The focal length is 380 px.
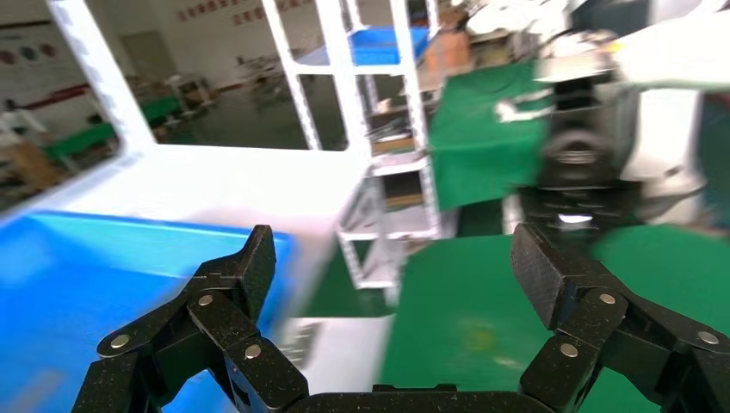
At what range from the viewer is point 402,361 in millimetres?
577

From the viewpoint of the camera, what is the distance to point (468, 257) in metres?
0.723

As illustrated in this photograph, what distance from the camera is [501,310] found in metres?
0.609

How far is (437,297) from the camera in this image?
0.663m

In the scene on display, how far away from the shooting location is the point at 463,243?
29.94 inches

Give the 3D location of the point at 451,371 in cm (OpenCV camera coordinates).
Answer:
(12.5, 23.4, 54.4)

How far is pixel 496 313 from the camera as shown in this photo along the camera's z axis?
605 millimetres

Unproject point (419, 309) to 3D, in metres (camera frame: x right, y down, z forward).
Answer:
(0.094, 0.171, 0.651)

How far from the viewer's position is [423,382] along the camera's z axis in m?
0.542

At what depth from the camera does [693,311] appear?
0.525 metres

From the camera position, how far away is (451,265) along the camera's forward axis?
0.716 meters
